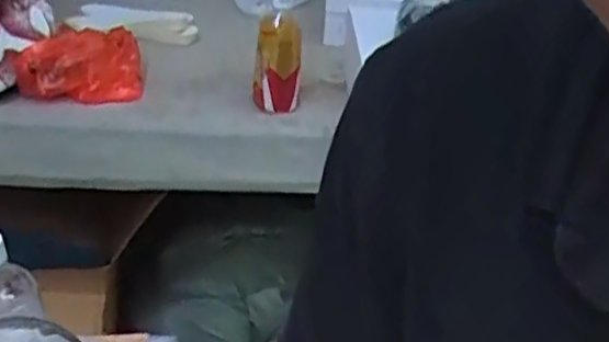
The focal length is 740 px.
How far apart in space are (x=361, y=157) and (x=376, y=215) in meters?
0.03

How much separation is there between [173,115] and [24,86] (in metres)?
0.21

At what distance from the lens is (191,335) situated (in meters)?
1.34

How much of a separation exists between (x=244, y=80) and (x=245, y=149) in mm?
138

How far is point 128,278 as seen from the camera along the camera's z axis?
1.40 m

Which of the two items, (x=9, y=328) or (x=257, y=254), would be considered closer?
(x=9, y=328)

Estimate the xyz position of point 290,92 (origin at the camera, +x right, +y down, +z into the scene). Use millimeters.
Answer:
(-22, -121, 1145)

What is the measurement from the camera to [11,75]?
1.01 meters

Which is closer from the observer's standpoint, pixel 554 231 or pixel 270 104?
pixel 554 231

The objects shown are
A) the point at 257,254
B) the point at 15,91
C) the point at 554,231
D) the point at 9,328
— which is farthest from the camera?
the point at 257,254

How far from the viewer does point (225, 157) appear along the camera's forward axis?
1205 mm

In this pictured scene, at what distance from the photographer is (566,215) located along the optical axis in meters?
0.22

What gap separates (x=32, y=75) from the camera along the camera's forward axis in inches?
40.32

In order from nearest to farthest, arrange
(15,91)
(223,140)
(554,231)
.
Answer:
(554,231) → (15,91) → (223,140)

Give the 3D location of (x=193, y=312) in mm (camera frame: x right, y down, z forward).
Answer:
(-203, 260, 1352)

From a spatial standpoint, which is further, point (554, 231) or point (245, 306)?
point (245, 306)

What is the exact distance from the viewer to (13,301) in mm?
524

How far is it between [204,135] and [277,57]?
0.571 feet

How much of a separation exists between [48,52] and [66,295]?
16.73 inches

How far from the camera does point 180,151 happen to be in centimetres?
112.2

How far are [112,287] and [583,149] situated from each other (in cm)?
115.4

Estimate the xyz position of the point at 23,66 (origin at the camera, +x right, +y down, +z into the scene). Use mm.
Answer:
(-376, -140, 986)

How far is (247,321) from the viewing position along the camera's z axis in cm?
145.3
